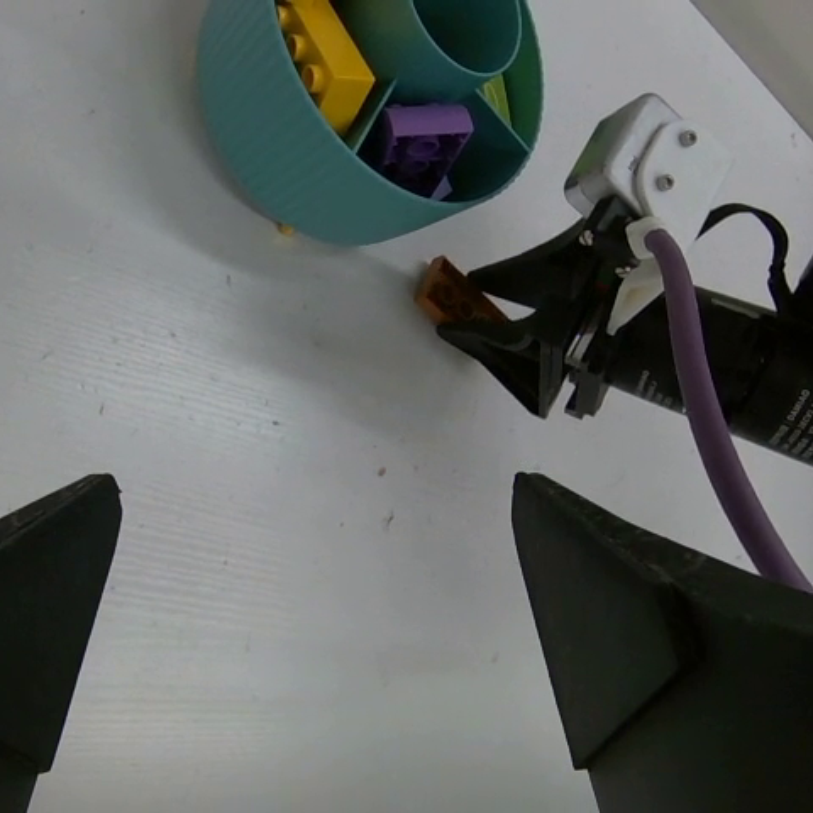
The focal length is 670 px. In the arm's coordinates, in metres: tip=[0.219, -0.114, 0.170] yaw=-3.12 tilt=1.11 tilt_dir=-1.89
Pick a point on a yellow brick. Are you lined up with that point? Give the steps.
Yellow brick: pixel (329, 51)
Spot straight below the gripper: (113, 491)
Error right in the picture ≈ 0.043 m
Error up in the picture ≈ 0.158 m
Picture right, in the arm's axes = (cos(yaw), sin(yaw)) = (cos(-3.12), sin(-3.12)) = (-1.000, -0.022)
Picture up, in the arm's axes = (-sin(yaw), cos(yaw)) = (0.022, -1.000)
Move = error right * picture right + error up * picture up = 0.043 * (-1.000, -0.022) + 0.158 * (0.022, -1.000) = (-0.040, -0.159) m
Target = tip + move = (0.219, -0.114) + (-0.040, -0.159) = (0.179, -0.273) m
Distance to move = sqrt((-0.040)^2 + (-0.159)^2) = 0.164 m
Lined up (within 0.02 m)? 0.164 >= 0.02, so no
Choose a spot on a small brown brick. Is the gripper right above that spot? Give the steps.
Small brown brick: pixel (441, 292)
Spot straight below the gripper: (113, 491)
Error right in the picture ≈ 0.175 m
Error up in the picture ≈ 0.112 m
Picture right, in the arm's axes = (cos(yaw), sin(yaw)) = (cos(-3.12), sin(-3.12)) = (-1.000, -0.022)
Picture up, in the arm's axes = (-sin(yaw), cos(yaw)) = (0.022, -1.000)
Move = error right * picture right + error up * picture up = 0.175 * (-1.000, -0.022) + 0.112 * (0.022, -1.000) = (-0.173, -0.116) m
Target = tip + move = (0.219, -0.114) + (-0.173, -0.116) = (0.046, -0.230) m
Distance to move = sqrt((-0.173)^2 + (-0.116)^2) = 0.208 m
Lined up (within 0.02 m)? 0.208 >= 0.02, so no
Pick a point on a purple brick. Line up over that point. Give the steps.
Purple brick: pixel (425, 139)
Spot straight below the gripper: (113, 491)
Error right in the picture ≈ 0.085 m
Error up in the picture ≈ 0.135 m
Picture right, in the arm's axes = (cos(yaw), sin(yaw)) = (cos(-3.12), sin(-3.12)) = (-1.000, -0.022)
Picture up, in the arm's axes = (-sin(yaw), cos(yaw)) = (0.022, -1.000)
Move = error right * picture right + error up * picture up = 0.085 * (-1.000, -0.022) + 0.135 * (0.022, -1.000) = (-0.082, -0.137) m
Target = tip + move = (0.219, -0.114) + (-0.082, -0.137) = (0.137, -0.251) m
Distance to move = sqrt((-0.082)^2 + (-0.137)^2) = 0.160 m
Already lined up (within 0.02 m)? 0.160 >= 0.02, so no
